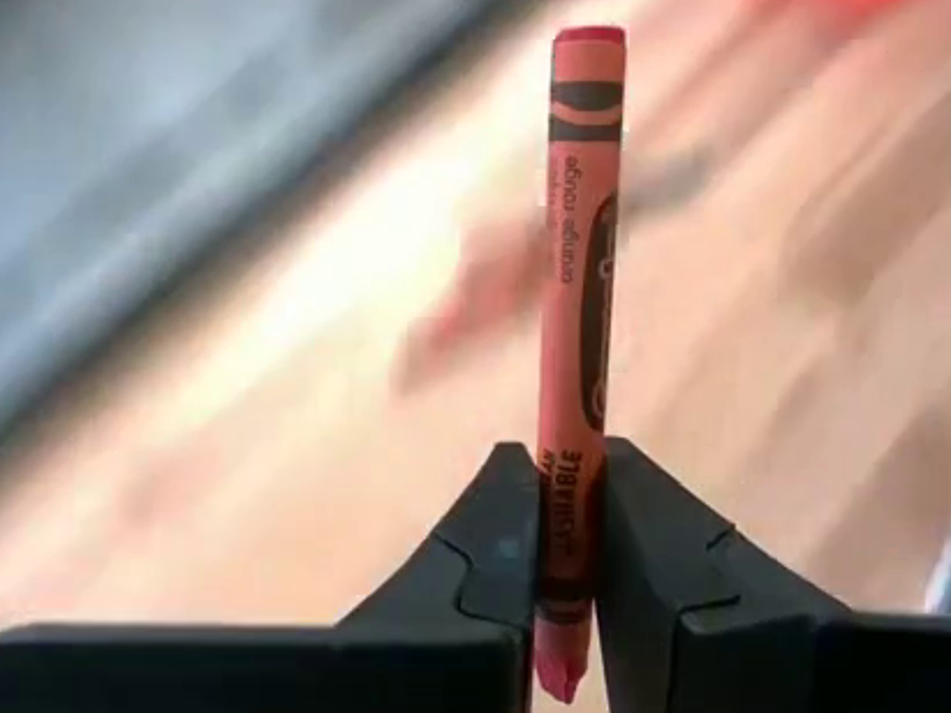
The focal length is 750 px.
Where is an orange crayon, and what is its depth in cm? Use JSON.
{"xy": [586, 93], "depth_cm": 7.8}
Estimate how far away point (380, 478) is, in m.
0.337
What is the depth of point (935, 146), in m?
0.362
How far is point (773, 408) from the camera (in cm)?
31.5
